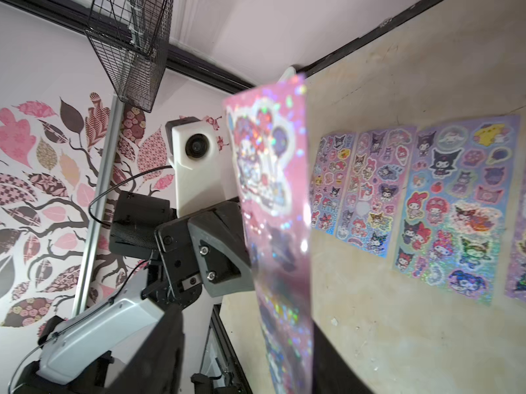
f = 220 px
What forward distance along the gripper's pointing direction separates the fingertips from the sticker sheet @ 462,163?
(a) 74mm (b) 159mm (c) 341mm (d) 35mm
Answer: (b) 159mm
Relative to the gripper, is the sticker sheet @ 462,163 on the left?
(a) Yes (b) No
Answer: (b) No
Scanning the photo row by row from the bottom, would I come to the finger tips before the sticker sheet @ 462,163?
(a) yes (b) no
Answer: (a) yes
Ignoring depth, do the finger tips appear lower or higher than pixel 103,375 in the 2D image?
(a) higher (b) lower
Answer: (a) higher
